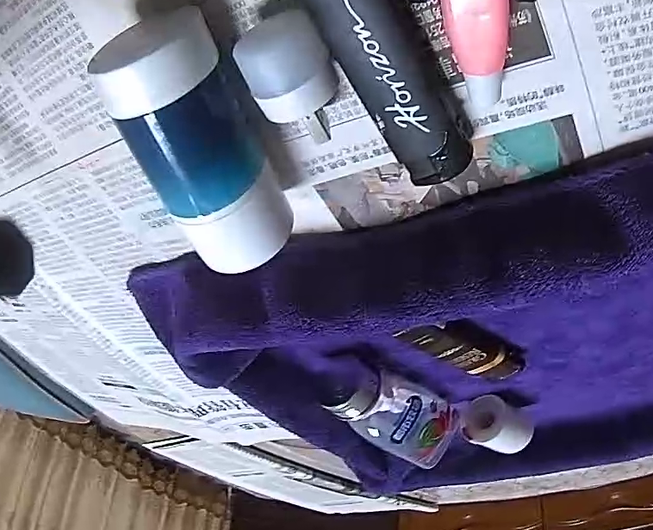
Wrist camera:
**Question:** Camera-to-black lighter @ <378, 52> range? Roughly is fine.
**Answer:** 12 centimeters

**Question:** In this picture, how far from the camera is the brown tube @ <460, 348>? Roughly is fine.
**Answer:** 22 centimeters

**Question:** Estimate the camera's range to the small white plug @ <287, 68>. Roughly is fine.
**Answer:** 12 centimeters

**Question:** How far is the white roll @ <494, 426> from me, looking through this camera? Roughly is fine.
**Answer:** 27 centimeters

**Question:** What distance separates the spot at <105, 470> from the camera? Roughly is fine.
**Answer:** 232 centimeters

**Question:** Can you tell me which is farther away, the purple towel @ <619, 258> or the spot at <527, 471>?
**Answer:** the spot at <527, 471>

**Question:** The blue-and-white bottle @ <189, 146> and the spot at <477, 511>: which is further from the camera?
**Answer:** the spot at <477, 511>

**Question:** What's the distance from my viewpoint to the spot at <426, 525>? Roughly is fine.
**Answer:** 206 centimeters

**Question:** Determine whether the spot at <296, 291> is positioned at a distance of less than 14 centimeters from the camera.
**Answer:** no

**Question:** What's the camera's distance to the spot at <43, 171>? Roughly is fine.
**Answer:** 21 centimeters

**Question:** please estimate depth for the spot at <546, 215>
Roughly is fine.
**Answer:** 15 centimeters

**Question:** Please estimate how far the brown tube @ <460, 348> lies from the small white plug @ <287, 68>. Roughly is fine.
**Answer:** 15 centimeters

